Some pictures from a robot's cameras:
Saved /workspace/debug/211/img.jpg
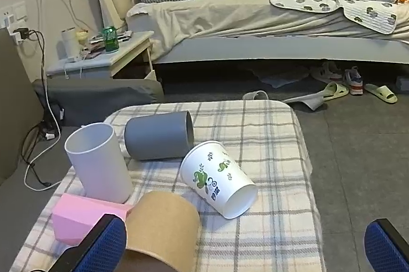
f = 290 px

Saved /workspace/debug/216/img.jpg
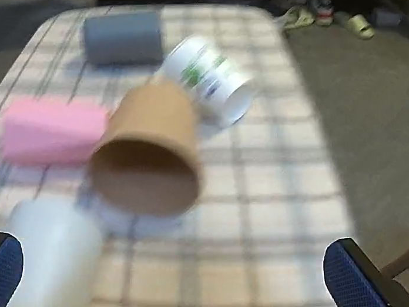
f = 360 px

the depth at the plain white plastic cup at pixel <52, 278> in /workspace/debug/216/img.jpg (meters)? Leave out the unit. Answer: 0.191
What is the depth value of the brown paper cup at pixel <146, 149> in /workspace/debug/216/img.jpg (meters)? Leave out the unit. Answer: 0.345
